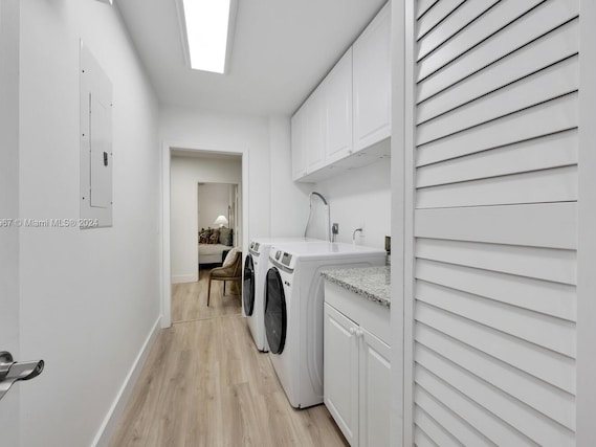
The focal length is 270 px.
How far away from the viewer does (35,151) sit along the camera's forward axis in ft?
2.86

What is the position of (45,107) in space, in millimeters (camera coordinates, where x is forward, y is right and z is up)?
(924, -860, 397)

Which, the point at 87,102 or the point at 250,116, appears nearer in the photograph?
the point at 87,102

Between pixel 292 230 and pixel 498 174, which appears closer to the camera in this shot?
pixel 498 174

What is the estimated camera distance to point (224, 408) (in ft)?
5.55

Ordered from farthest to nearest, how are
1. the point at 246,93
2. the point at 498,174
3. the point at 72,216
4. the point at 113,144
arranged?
the point at 246,93 > the point at 113,144 > the point at 72,216 > the point at 498,174

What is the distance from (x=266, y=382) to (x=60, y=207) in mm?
1679

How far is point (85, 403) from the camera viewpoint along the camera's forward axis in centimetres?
119

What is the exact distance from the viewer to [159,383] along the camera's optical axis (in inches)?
76.4

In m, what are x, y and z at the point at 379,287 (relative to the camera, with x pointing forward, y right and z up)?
(1.18, 0.36, -0.28)

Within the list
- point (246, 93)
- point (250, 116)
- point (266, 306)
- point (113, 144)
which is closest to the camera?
point (113, 144)

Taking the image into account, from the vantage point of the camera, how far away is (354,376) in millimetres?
1247

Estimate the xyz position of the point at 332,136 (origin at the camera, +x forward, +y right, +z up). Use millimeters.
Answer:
(2153, 280, 699)

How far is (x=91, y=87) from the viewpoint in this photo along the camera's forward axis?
1.26 meters

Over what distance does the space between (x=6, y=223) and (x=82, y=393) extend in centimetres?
108

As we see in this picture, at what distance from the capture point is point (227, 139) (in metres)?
3.11

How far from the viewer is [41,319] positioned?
0.90 m

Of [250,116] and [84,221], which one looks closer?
[84,221]

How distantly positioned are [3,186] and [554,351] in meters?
0.97

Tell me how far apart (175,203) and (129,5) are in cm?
375

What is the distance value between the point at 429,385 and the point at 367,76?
5.49 feet

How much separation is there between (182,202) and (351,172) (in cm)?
366

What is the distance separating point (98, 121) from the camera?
1335mm
